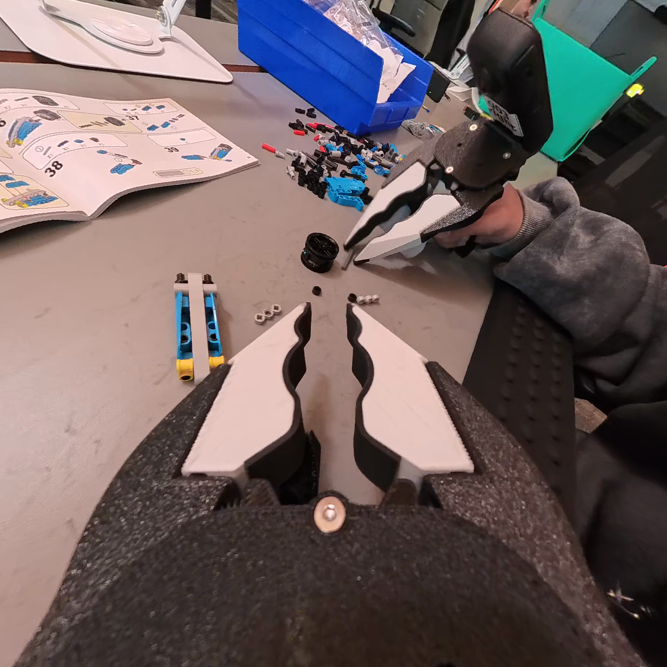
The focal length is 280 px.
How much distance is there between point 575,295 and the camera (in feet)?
1.017

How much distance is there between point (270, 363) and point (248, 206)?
0.743 ft

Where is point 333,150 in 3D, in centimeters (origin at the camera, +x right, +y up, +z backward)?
(0.0, 25.5, -38.9)

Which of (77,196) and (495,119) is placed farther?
(495,119)

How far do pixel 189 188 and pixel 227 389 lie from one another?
9.58 inches

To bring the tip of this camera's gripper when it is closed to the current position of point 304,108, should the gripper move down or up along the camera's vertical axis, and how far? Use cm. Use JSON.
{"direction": "up", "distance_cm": 34.9}

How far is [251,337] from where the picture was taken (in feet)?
0.634

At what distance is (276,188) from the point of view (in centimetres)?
30.1

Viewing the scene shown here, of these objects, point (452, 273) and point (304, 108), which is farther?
point (304, 108)

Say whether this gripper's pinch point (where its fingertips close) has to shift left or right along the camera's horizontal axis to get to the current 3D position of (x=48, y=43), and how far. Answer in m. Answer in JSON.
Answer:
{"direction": "left", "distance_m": 0.292}

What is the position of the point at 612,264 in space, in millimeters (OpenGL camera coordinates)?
(292, 72, -293)

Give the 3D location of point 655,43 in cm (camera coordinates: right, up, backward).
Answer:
(437.2, 393.8, -379.7)

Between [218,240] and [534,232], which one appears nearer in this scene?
[218,240]

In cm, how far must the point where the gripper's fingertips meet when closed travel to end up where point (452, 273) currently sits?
24.2

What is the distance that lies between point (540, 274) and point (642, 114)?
3340 millimetres

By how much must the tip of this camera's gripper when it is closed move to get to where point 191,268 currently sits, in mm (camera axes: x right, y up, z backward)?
(-104, 34, -53)

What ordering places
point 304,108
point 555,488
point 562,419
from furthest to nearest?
point 304,108
point 562,419
point 555,488

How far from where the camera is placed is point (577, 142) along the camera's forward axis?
1.043 m

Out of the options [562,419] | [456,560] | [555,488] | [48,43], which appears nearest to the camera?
[456,560]

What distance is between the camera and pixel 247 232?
0.812ft

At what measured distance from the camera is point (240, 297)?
208 mm

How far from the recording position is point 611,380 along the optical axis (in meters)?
0.320

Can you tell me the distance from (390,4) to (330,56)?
18.130 ft

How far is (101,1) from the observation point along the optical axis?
0.390 metres

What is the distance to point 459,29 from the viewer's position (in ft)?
7.764

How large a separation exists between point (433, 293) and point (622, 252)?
0.197m

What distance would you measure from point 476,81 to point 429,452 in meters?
0.263
